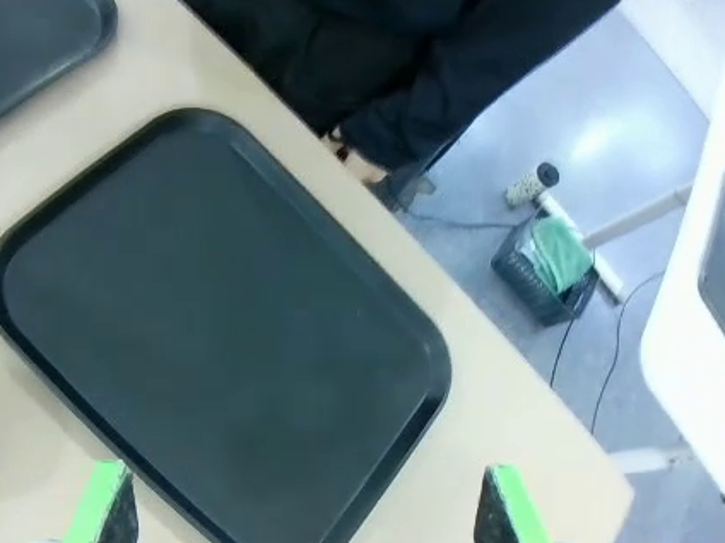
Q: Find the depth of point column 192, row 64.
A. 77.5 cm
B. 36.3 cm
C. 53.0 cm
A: C
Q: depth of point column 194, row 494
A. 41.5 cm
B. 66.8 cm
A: A
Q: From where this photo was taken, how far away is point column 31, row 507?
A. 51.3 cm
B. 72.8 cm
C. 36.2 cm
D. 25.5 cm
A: C
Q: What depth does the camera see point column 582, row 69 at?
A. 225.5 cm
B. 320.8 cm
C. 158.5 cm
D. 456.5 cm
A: A
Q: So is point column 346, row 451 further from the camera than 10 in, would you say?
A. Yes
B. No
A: A
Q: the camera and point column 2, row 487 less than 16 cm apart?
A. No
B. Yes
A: A
